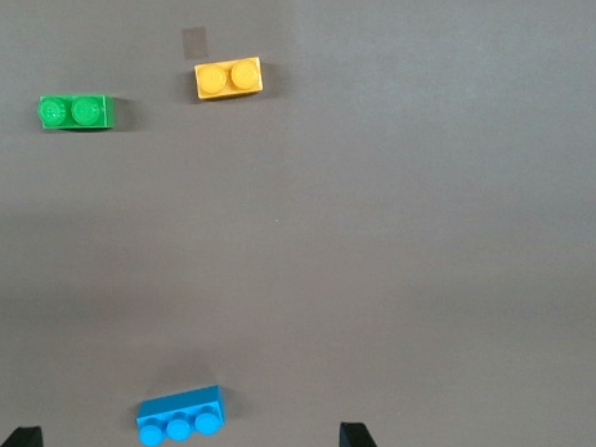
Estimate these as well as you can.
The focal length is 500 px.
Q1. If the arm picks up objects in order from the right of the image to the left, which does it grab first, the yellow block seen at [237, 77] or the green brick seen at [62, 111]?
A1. the yellow block

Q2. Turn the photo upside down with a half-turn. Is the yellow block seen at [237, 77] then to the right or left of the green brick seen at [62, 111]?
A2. left

